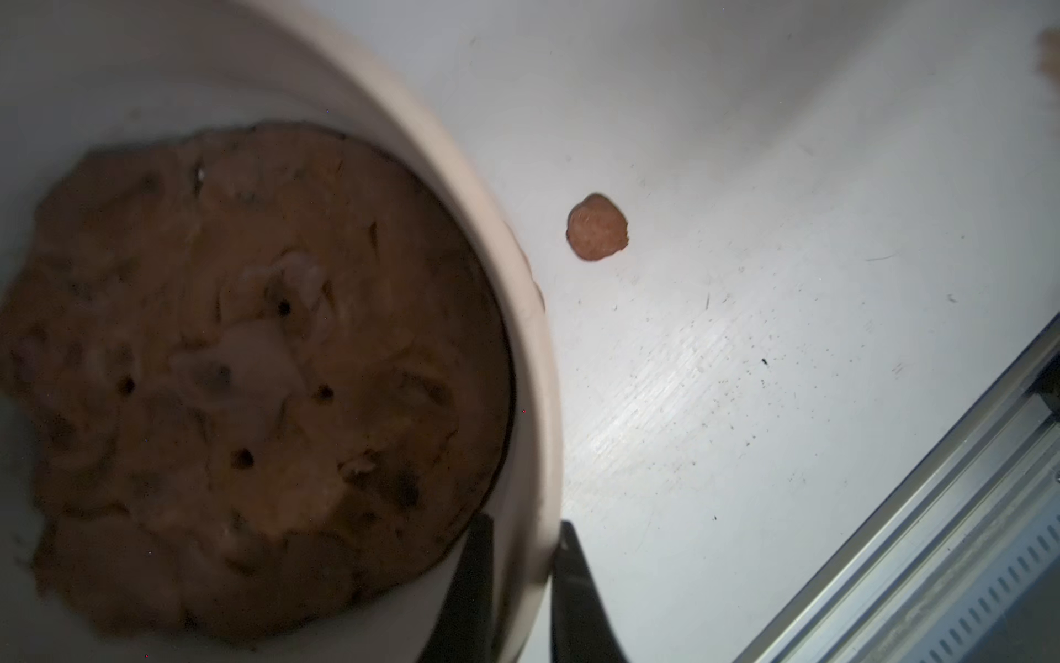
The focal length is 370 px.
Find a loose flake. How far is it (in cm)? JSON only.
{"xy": [598, 225], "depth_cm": 24.9}
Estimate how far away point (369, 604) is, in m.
0.15
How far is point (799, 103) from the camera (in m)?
0.26
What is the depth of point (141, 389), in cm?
13.0
